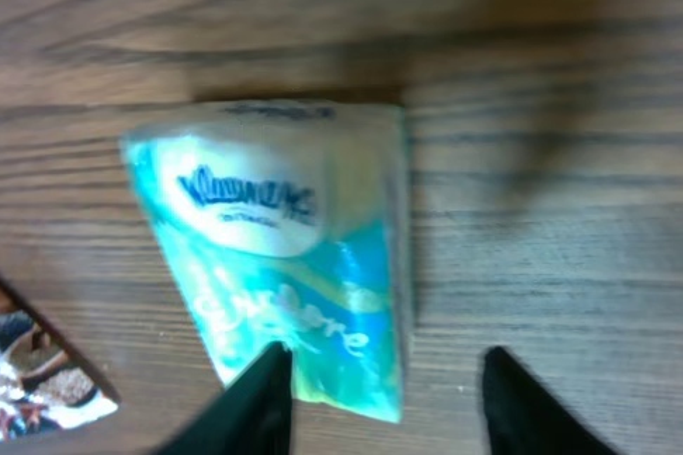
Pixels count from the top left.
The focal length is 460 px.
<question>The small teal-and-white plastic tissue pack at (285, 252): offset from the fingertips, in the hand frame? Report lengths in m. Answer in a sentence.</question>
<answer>In the tool frame, the small teal-and-white plastic tissue pack at (285, 252) is offset from the fingertips by 0.023 m left, 0.023 m up and 0.008 m forward.</answer>
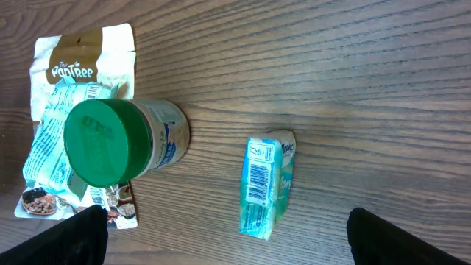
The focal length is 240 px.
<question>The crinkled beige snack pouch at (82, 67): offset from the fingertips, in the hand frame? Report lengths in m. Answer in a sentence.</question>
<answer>In the tool frame, the crinkled beige snack pouch at (82, 67) is offset from the fingertips by 0.170 m left, 0.027 m up and 0.196 m forward.</answer>
